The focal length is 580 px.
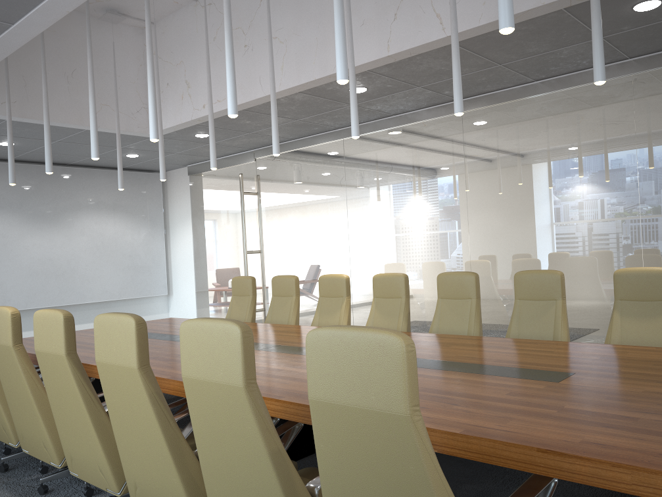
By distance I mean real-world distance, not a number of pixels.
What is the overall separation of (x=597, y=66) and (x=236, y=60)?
453 centimetres

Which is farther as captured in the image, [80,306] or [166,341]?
[80,306]

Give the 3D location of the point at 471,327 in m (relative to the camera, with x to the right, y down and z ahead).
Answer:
(1.29, 0.73, 5.38)

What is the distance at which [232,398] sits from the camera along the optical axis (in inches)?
93.5

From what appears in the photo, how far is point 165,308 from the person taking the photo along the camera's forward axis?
39.6 feet

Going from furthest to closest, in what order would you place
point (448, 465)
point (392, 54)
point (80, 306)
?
1. point (80, 306)
2. point (392, 54)
3. point (448, 465)

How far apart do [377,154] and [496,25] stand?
11.7 feet

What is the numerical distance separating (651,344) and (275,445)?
338 cm

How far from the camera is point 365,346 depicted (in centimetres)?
189

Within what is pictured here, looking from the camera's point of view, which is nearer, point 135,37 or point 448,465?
point 448,465

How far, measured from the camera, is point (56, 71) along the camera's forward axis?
7421mm

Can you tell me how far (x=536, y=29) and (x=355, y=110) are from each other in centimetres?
176

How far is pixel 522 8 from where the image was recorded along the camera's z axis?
15.2ft

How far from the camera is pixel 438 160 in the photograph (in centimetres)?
769

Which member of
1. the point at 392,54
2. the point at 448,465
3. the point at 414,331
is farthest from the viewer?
the point at 414,331

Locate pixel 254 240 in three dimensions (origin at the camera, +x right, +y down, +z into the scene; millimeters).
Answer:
(-1346, -144, 10208)

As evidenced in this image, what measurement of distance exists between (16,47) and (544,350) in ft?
15.7

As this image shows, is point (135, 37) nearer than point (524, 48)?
No

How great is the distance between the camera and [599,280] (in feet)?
20.9

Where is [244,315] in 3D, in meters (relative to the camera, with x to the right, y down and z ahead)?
(-1.13, 0.87, 7.57)

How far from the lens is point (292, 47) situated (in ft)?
20.9

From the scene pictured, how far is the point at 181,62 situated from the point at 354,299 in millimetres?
4107

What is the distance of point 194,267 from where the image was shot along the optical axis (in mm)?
11407
